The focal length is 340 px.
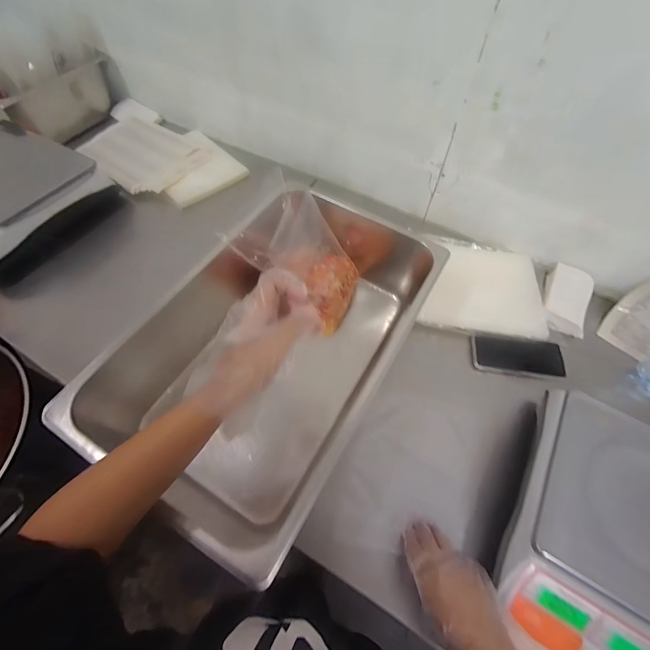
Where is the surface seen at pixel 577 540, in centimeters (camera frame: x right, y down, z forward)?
(29.9, 25.6, 40.0)

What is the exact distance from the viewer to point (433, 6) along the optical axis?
0.522 meters

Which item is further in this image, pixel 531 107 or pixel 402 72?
pixel 402 72

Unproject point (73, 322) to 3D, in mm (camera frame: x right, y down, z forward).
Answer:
(-553, -6, 740)

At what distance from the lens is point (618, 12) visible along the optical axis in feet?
1.456

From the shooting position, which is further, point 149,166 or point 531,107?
point 149,166

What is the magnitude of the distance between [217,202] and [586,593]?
945 mm

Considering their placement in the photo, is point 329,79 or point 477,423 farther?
point 329,79

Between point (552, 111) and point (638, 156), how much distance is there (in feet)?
0.510

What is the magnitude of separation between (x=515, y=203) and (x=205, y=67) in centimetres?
78.1

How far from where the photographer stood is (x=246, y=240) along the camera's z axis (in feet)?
1.781

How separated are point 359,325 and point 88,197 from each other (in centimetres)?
68.4

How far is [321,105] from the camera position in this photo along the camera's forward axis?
0.717 m

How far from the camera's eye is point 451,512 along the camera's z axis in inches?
20.12

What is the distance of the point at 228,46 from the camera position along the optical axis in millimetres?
743

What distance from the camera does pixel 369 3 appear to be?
0.557 metres

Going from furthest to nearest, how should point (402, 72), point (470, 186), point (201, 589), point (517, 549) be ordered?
1. point (201, 589)
2. point (470, 186)
3. point (402, 72)
4. point (517, 549)

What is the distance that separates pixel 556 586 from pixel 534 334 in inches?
15.12

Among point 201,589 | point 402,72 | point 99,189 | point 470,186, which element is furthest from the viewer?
point 201,589

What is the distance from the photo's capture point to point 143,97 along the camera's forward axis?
40.46 inches

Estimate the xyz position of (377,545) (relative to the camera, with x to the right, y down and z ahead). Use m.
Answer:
(0.074, 0.308, 0.471)

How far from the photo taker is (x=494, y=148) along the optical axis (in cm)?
61.4

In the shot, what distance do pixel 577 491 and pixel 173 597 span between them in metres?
1.282
